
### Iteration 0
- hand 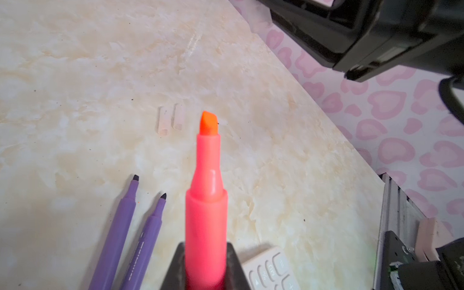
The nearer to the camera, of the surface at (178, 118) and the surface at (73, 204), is the surface at (73, 204).
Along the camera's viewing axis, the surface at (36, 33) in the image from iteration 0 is 211 mm out.

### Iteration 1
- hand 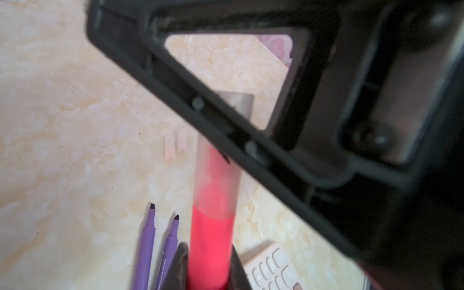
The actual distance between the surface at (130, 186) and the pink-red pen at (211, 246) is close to 223 mm.

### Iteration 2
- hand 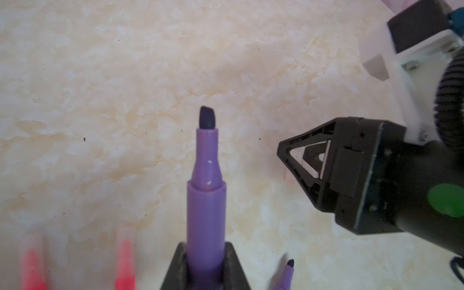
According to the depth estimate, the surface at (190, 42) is 299 mm from the camera.
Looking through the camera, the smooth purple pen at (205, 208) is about 69 mm away.

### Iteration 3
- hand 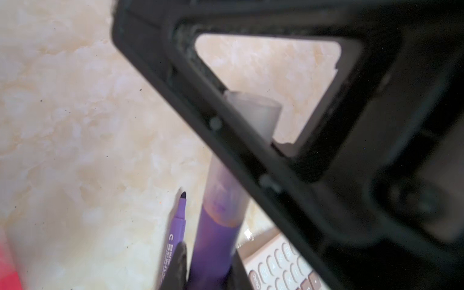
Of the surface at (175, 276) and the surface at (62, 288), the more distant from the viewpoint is the surface at (62, 288).

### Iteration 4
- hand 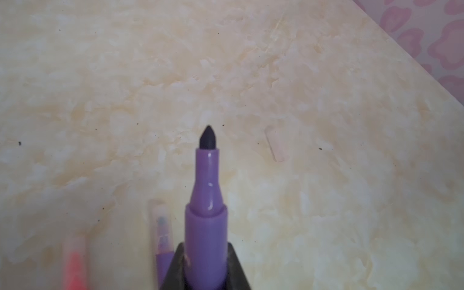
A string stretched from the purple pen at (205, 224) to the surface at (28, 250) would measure 170 mm.
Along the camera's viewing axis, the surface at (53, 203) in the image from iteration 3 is 162 mm out.
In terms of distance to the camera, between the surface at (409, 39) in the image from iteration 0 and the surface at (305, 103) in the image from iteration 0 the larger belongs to the surface at (305, 103) in the image from iteration 0.

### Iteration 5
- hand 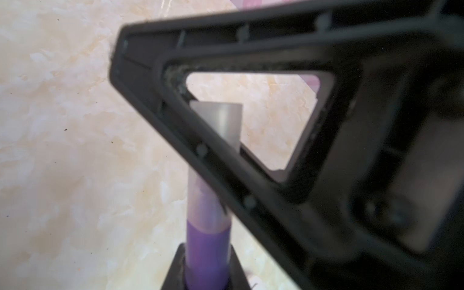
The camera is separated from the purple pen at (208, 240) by 64 mm.
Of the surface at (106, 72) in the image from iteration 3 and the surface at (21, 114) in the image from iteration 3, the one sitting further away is the surface at (106, 72) in the image from iteration 3.
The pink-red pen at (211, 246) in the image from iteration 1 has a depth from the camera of 66 mm.
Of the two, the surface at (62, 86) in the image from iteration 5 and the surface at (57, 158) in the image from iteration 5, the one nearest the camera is the surface at (57, 158) in the image from iteration 5.
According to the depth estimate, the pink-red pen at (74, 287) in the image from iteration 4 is 133 mm from the camera.
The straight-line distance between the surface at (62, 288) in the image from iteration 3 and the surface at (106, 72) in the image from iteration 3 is 199 mm.
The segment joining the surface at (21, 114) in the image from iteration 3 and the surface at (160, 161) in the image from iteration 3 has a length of 136 mm.
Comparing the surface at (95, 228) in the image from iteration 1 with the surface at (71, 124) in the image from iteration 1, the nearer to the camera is the surface at (95, 228) in the image from iteration 1.
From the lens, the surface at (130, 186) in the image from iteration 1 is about 250 mm away.
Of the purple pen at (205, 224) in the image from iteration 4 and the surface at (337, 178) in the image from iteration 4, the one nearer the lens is the purple pen at (205, 224) in the image from iteration 4.
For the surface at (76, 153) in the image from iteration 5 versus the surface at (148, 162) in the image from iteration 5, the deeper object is the surface at (148, 162) in the image from iteration 5.
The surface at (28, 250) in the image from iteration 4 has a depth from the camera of 136 mm.
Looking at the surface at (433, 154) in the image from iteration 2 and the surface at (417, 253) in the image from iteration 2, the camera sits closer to the surface at (433, 154) in the image from iteration 2.
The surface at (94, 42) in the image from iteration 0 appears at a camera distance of 254 mm.
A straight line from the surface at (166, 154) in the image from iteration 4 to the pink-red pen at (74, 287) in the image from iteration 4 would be 120 mm long.
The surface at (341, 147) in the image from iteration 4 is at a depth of 297 mm.
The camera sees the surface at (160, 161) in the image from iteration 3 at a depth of 220 mm.
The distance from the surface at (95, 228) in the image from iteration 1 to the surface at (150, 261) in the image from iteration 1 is 69 mm.
